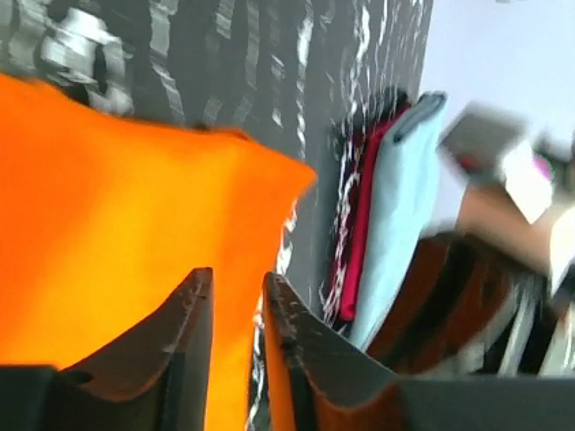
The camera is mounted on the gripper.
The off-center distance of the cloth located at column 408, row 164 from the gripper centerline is 16 cm to the right.
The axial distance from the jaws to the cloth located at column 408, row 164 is 30 cm.
